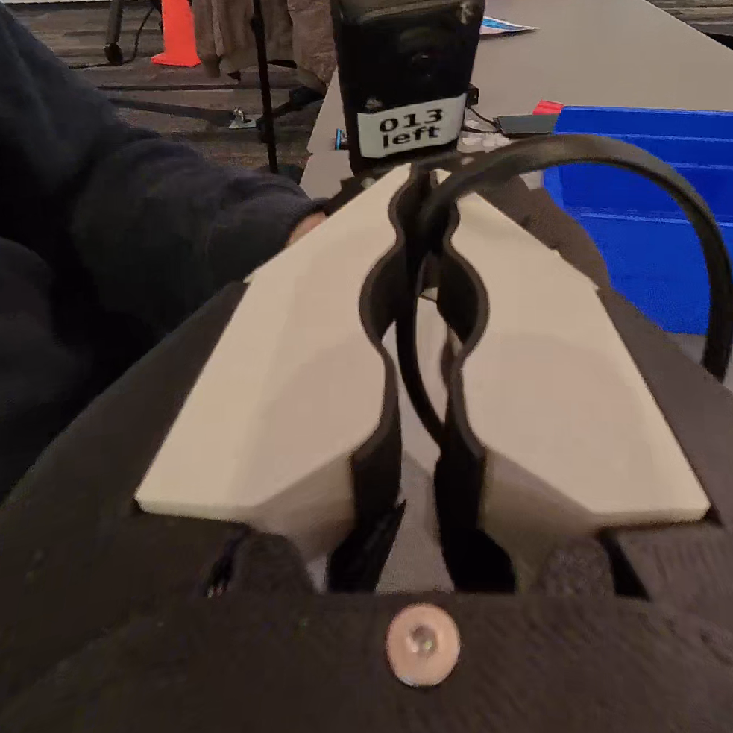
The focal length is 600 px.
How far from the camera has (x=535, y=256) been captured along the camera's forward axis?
99mm

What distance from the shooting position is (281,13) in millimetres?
1937

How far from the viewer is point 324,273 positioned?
97mm

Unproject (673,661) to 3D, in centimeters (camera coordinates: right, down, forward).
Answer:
(2.5, 2.3, 5.3)

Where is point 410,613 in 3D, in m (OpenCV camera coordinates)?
(0.004, 0.020, 0.058)

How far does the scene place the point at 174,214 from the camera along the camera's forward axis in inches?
13.69

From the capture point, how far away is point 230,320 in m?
0.091

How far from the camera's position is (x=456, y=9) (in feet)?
0.491

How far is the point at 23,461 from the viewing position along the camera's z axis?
32.9 cm

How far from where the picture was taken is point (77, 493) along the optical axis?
0.072 metres

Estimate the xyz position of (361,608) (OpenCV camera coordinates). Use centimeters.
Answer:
(0.0, 2.0, 5.8)

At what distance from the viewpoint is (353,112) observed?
19.2cm
